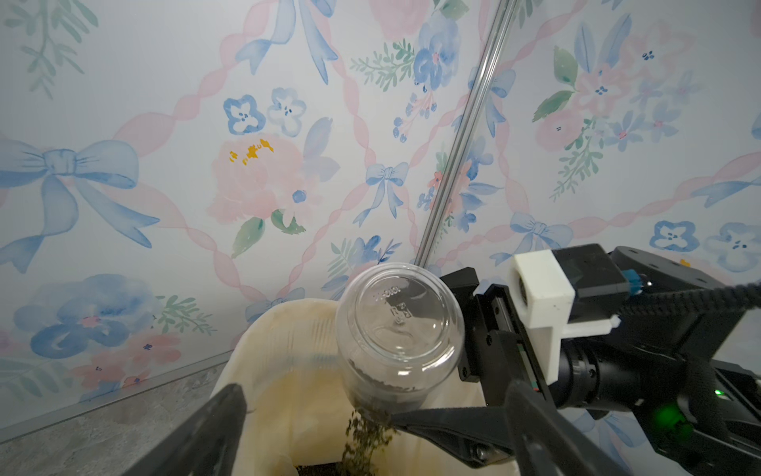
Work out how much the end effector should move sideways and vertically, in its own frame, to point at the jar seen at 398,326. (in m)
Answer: Shift 0.014 m right and 0.024 m down.
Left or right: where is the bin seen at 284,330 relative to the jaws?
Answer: Hmm, left.
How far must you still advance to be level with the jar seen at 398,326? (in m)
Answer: 0.057 m in the pointing direction.
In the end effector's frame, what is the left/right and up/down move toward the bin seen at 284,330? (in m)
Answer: You'd move 0.106 m left and 0.139 m down.
